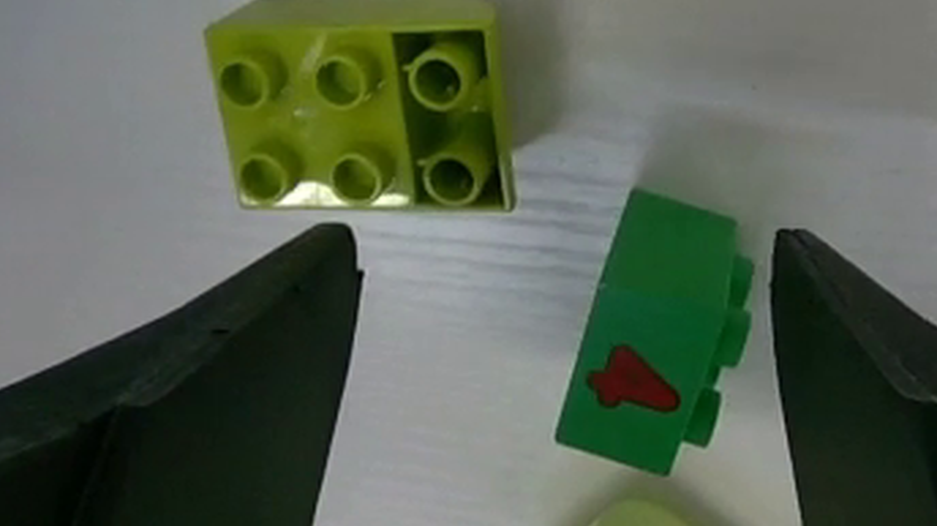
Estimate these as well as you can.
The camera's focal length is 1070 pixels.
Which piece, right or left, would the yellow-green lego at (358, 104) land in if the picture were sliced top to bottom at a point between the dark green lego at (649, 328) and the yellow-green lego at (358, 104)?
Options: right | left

left

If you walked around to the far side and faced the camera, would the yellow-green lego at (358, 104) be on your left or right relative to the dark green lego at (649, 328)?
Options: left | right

right

